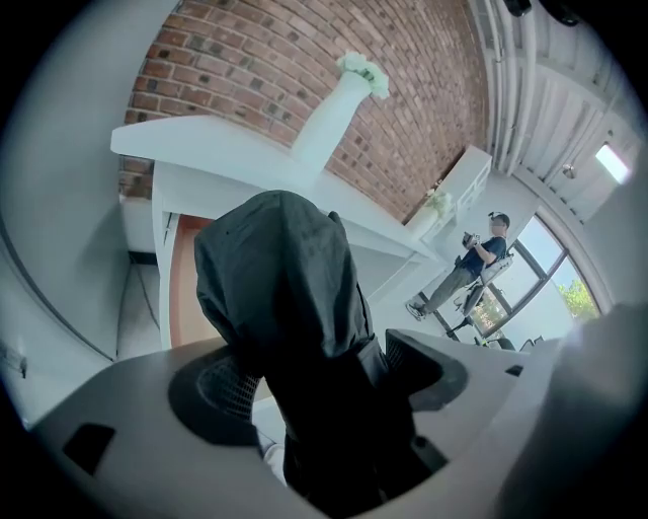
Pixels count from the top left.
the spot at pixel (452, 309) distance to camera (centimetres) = 226.9
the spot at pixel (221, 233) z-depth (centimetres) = 8.1
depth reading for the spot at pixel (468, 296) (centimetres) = 209.1
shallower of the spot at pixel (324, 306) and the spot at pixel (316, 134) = spot at pixel (324, 306)
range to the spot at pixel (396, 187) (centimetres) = 117.1
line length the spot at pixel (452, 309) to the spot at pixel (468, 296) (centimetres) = 37.9
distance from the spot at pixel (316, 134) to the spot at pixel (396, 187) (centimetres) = 113.1
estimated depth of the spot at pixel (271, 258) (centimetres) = 8.3
